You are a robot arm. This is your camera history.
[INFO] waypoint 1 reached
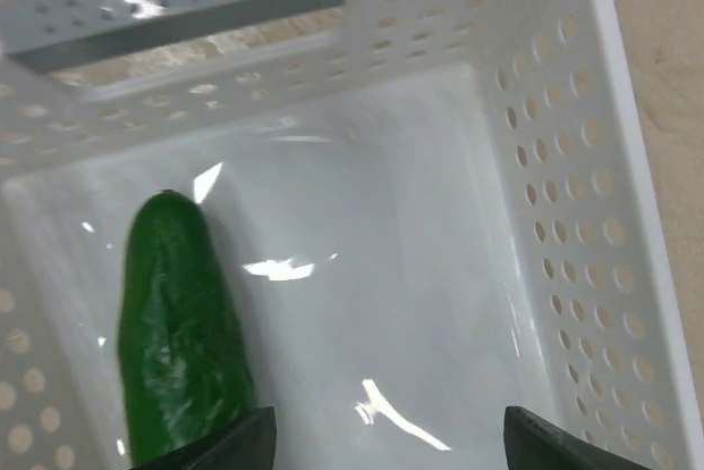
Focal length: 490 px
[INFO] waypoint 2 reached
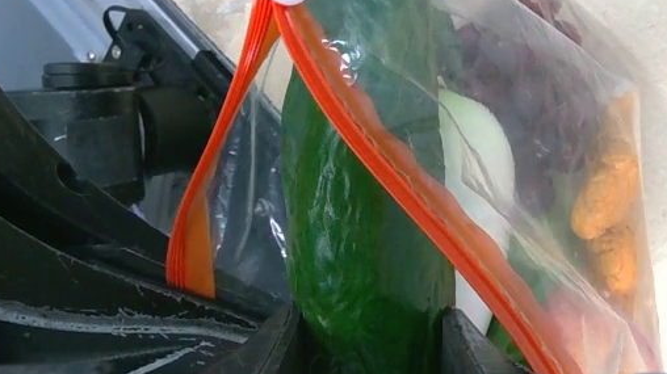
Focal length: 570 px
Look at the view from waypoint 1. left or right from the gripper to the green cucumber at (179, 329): left
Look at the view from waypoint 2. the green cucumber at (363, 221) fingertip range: 4.2 cm
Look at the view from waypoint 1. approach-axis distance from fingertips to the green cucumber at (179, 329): 2.5 cm
